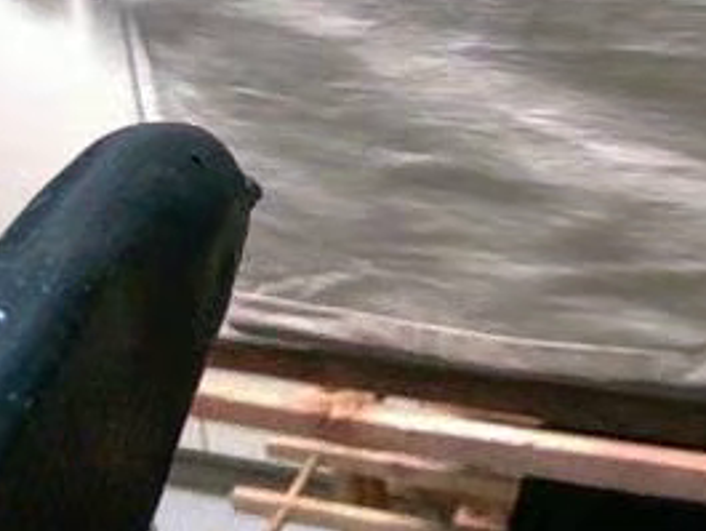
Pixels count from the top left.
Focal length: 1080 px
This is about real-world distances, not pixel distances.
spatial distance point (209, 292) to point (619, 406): 10.9 inches
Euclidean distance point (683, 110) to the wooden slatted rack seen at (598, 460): 4.7 inches
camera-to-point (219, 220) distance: 3.8 inches
